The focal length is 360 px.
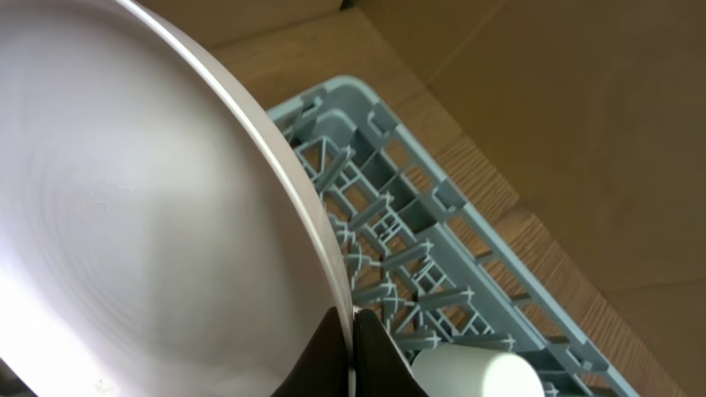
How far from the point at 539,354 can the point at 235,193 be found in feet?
1.163

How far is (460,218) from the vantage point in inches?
13.62

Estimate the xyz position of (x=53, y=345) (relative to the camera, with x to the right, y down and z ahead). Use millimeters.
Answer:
(-132, 66, 158)

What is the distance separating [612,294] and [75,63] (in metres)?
0.578

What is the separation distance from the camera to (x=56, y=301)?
6.09 inches

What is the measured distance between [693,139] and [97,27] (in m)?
0.444

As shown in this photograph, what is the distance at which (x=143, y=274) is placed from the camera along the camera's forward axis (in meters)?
0.141

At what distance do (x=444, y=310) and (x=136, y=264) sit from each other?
303 millimetres

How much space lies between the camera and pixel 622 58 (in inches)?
13.09

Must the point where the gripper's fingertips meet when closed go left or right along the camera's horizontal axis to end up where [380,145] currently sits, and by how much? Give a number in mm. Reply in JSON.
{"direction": "right", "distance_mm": 29}

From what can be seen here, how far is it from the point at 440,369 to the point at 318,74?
350 mm

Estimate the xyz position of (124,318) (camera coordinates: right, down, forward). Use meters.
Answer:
(-0.096, 0.052, 0.151)

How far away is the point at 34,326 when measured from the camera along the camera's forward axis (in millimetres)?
156

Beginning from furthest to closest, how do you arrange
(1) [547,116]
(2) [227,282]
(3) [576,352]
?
(1) [547,116] → (3) [576,352] → (2) [227,282]

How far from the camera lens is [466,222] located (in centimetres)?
34.4

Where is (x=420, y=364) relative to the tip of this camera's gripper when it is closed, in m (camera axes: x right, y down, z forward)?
(0.060, 0.107, 0.207)

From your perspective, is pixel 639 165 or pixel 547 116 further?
pixel 547 116

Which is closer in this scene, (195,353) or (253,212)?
(253,212)

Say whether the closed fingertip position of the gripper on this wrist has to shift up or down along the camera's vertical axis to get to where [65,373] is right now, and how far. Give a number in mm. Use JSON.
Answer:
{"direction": "down", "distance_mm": 43}

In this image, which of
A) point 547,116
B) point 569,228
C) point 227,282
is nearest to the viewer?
point 227,282

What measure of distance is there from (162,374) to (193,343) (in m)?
0.024

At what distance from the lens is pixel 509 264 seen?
1.014ft

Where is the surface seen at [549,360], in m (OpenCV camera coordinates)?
(0.191, 0.156, 0.339)

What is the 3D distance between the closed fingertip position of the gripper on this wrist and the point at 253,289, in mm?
47

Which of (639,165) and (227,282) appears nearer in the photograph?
(227,282)

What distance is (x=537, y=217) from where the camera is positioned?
1.580 feet

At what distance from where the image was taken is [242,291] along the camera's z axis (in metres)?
0.129
